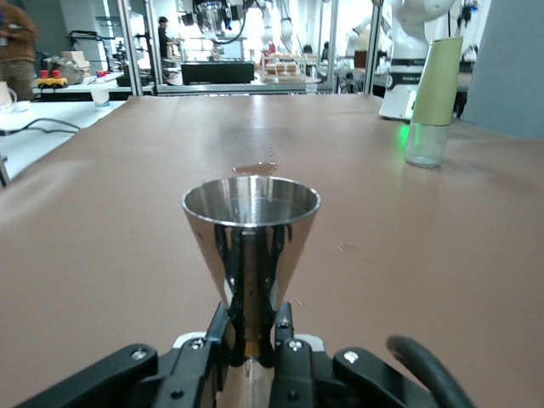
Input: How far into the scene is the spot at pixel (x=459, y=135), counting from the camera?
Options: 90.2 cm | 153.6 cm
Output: 90.2 cm
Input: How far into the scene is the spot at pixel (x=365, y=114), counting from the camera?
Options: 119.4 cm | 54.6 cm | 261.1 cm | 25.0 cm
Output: 119.4 cm
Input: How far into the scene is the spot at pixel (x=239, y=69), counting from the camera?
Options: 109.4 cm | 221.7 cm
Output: 221.7 cm
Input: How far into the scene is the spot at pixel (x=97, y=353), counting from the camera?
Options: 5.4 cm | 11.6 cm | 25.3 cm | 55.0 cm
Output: 25.3 cm
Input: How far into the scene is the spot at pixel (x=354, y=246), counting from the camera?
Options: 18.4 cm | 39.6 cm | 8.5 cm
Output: 39.6 cm
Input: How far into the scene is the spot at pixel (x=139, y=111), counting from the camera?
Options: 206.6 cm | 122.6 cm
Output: 122.6 cm
